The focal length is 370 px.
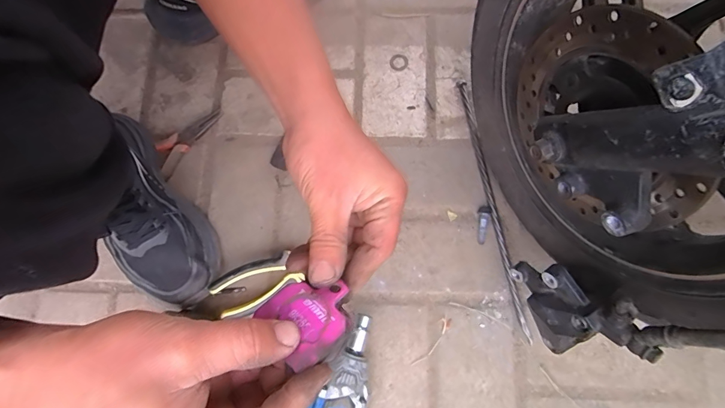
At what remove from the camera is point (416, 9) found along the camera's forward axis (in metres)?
0.543

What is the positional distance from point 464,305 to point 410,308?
2.57 inches

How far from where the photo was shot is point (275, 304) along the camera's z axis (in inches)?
8.71

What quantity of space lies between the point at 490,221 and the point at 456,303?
0.362 ft

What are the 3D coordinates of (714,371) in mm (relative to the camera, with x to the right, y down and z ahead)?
(393, 187, 415)

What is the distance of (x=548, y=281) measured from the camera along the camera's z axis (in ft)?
1.040

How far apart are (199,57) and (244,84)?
8.1cm

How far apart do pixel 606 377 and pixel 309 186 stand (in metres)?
0.418

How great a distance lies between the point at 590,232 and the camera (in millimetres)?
355

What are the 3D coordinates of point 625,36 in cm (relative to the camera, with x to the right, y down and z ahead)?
(16.8, -10.6, 23.7)

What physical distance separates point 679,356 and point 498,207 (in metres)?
0.255

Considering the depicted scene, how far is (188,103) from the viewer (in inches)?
20.60

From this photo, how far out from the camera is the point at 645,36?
0.738 ft

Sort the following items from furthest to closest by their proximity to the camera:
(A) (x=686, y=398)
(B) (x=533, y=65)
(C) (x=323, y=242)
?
(A) (x=686, y=398) → (B) (x=533, y=65) → (C) (x=323, y=242)

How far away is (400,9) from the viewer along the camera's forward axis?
0.545 meters

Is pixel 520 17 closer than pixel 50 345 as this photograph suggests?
No

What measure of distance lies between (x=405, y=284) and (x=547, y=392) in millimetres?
198

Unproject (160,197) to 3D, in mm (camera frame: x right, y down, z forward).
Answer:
(-233, -7, 429)

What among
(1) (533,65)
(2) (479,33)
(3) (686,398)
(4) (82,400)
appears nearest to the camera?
(4) (82,400)

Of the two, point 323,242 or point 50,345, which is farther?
point 323,242

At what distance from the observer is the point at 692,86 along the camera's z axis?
0.174 m

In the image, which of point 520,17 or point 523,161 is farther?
point 523,161

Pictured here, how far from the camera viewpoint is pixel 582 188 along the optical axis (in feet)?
0.882
